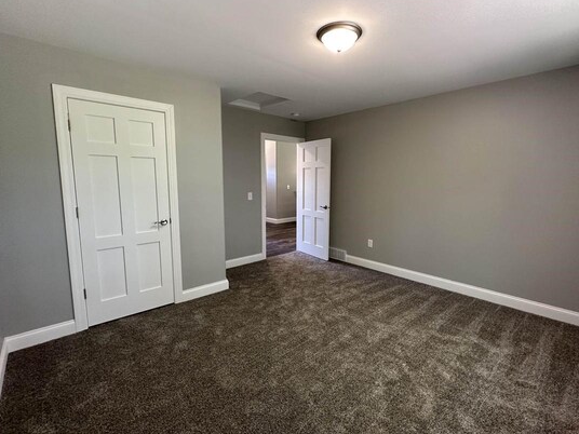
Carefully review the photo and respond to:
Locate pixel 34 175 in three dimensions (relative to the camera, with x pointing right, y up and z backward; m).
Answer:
(-2.09, 0.35, -2.42)

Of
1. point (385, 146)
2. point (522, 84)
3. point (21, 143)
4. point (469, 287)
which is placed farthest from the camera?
point (385, 146)

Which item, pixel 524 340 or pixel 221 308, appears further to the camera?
pixel 221 308

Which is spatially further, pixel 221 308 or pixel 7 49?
pixel 221 308

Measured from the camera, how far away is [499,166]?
304 cm

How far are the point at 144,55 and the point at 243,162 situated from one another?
225 cm

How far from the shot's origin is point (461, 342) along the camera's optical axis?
2435mm

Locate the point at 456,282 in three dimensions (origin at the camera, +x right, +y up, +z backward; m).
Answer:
(2.12, -0.82, -3.51)

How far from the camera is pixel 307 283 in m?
3.86

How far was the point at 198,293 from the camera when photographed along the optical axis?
345cm

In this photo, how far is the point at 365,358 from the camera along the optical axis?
225 cm

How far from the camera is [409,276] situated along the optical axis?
397 cm

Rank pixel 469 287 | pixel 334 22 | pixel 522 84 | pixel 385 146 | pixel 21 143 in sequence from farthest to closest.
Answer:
pixel 385 146 > pixel 469 287 > pixel 522 84 > pixel 21 143 > pixel 334 22

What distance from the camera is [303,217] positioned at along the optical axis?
212 inches

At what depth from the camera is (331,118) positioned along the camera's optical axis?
489cm

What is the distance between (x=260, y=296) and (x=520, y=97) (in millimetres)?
3596

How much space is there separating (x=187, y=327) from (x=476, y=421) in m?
2.38

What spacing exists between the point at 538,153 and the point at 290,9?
2811 millimetres

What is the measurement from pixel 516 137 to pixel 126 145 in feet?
13.1

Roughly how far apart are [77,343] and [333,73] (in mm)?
3451

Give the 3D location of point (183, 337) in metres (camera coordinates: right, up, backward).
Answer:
(-0.95, -1.08, -2.62)

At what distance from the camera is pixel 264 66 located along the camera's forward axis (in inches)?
107

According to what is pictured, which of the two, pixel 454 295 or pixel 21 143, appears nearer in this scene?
pixel 21 143
